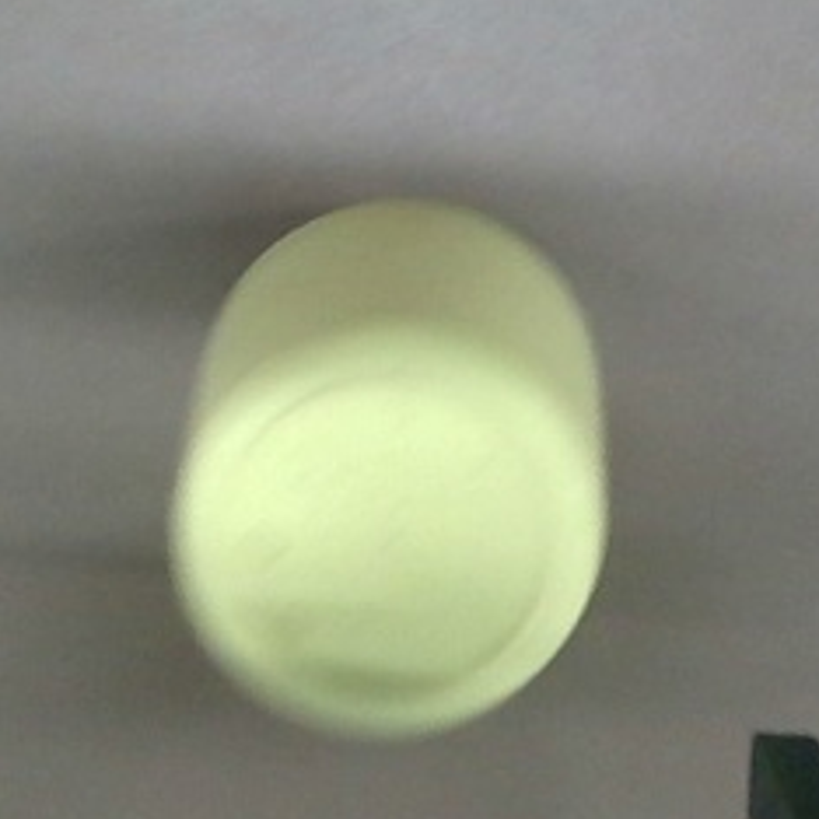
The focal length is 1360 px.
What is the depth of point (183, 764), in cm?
27.0
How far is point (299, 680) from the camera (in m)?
0.182
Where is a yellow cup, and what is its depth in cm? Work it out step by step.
Pixel: (393, 467)
Edge pixels: (180, 469), (603, 469)
Apparent size = 603 - 180 = 423 px
True size ≈ 5.7 cm
Depth = focal length × true size / apparent size = 1360 × 5.7 / 423 = 18.3 cm
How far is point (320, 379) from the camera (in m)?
0.178
